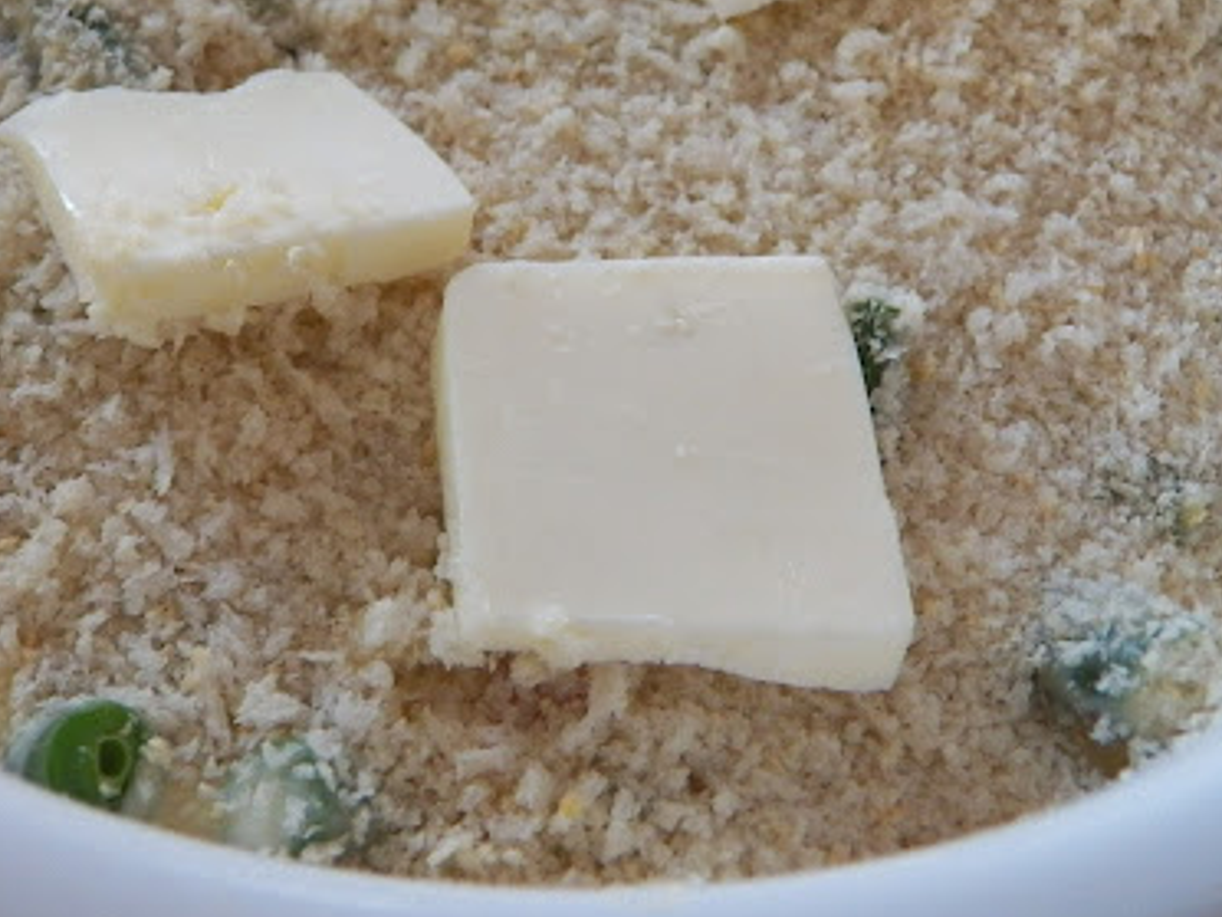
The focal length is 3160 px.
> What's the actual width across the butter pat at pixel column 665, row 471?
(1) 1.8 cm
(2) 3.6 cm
(2) 3.6 cm
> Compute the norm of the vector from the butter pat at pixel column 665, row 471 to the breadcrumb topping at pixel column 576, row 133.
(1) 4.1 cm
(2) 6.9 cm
(1) 4.1 cm
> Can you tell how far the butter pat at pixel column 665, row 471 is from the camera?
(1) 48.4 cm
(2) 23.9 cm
(2) 23.9 cm
